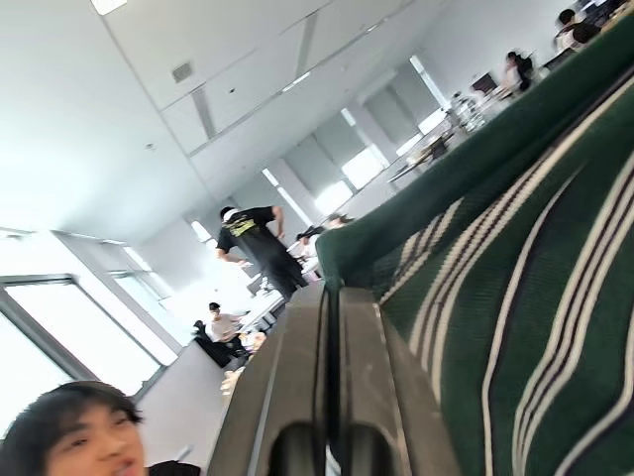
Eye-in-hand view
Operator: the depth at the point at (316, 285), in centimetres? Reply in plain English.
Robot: The estimated depth of the point at (316, 285) from the camera is 8.1 cm.
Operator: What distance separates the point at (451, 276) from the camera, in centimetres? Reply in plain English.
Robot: The point at (451, 276) lies at roughly 9.6 cm from the camera.
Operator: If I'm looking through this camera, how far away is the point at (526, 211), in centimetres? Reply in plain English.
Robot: The depth of the point at (526, 211) is 9.3 cm.
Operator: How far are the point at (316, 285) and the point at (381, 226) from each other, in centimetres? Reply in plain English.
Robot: The estimated distance from the point at (381, 226) to the point at (316, 285) is 2.8 cm.
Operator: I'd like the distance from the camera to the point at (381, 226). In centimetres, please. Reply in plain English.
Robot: Relative to the camera, the point at (381, 226) sits at a depth of 9.2 cm.
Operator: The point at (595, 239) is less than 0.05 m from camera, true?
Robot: nope
